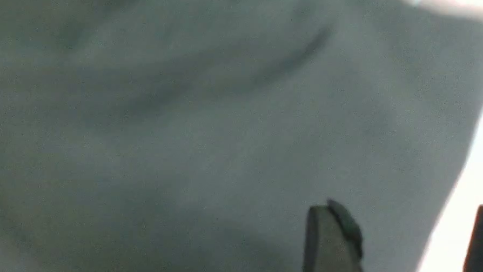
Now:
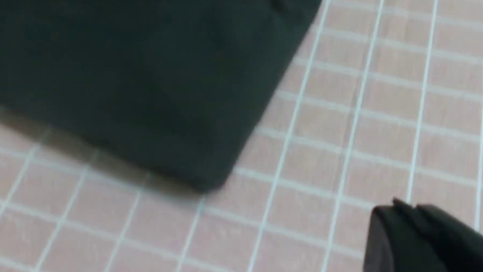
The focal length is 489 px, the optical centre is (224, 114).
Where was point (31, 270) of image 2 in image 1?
out of view
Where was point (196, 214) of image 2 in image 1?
out of view
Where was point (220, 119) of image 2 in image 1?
out of view
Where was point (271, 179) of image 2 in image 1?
out of view
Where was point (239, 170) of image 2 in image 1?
out of view
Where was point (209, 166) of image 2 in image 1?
out of view
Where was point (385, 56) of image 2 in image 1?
out of view
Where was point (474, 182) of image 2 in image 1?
out of view
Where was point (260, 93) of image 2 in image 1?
out of view
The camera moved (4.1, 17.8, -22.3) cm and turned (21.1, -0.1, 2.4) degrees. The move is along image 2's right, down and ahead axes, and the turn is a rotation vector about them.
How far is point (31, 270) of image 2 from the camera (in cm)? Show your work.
Same point in image 1: out of view, so can't triangulate
Depth by eye: about 33.7 cm
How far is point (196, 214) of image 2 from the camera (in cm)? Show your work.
Same point in image 1: out of view, so can't triangulate
Depth by eye: about 34.6 cm
